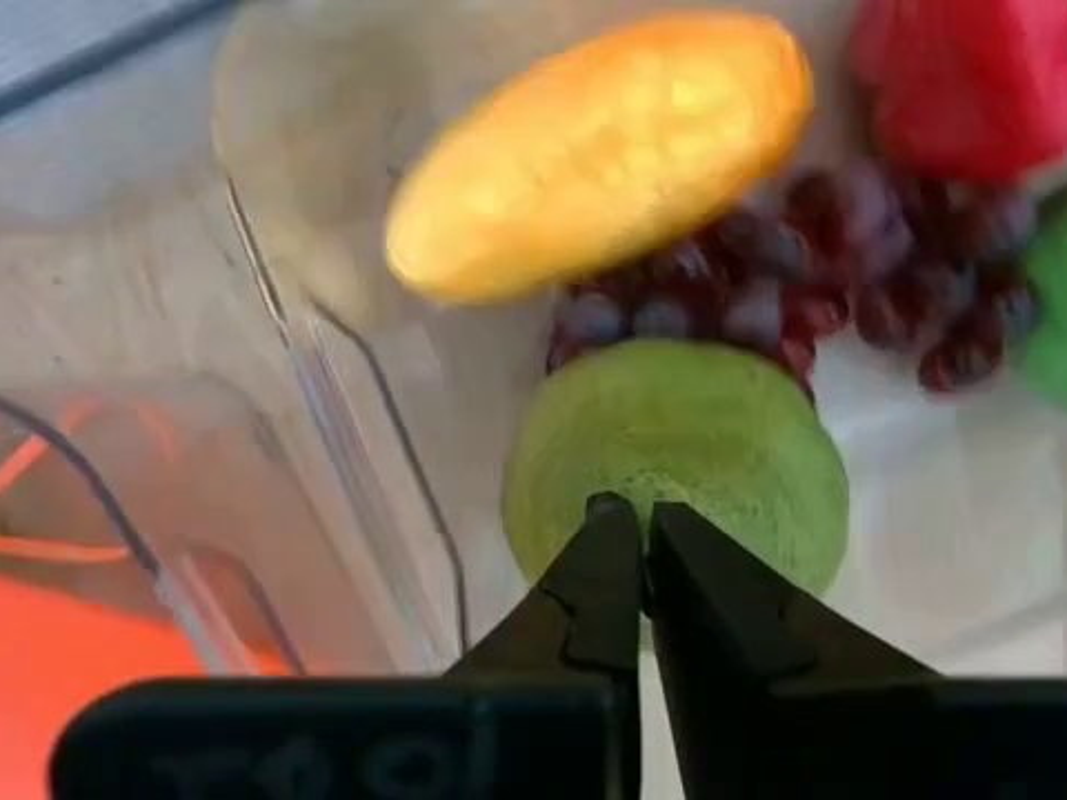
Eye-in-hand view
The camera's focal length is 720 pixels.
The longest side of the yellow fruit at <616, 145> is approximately 10.4 cm.
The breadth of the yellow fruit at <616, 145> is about 4.8 cm.
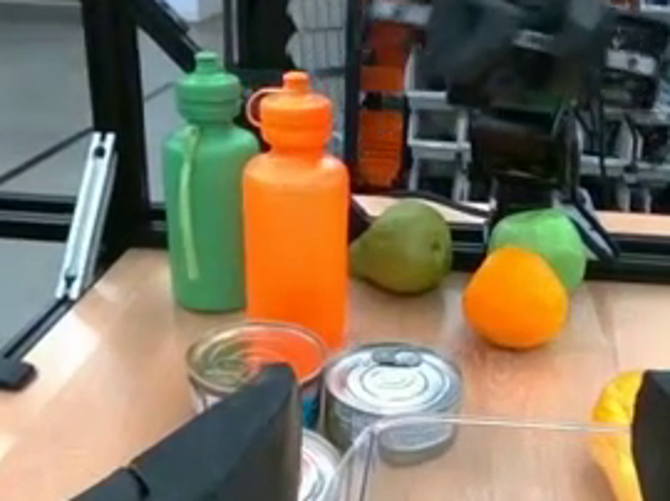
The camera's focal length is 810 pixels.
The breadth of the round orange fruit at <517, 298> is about 7.1 cm.
